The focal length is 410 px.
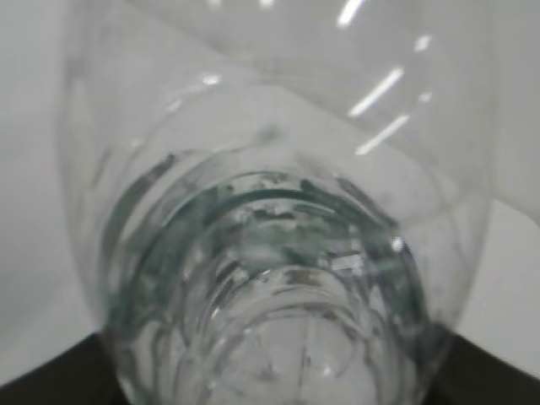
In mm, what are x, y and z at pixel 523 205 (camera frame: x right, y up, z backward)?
(306, -23, -507)

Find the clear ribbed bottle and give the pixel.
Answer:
[270,279]

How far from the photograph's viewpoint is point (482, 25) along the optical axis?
0.40 metres

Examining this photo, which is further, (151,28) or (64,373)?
(151,28)

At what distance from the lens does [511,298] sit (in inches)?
16.08

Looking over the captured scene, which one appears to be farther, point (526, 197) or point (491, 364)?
point (526, 197)

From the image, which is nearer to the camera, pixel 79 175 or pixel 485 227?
pixel 79 175

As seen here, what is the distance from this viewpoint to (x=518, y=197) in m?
0.50

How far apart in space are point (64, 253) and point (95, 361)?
23.7 centimetres

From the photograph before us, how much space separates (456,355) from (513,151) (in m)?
0.47

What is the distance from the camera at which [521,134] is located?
454 mm

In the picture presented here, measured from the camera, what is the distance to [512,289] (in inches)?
16.43

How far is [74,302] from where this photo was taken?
260 mm

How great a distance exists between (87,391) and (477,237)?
0.46 metres

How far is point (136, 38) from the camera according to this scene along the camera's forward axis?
38.3 cm

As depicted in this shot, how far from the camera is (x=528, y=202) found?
50.2 cm

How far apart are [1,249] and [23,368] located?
3.19 inches

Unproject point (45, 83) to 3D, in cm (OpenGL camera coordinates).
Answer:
(-20.9, 9.6, -38.6)
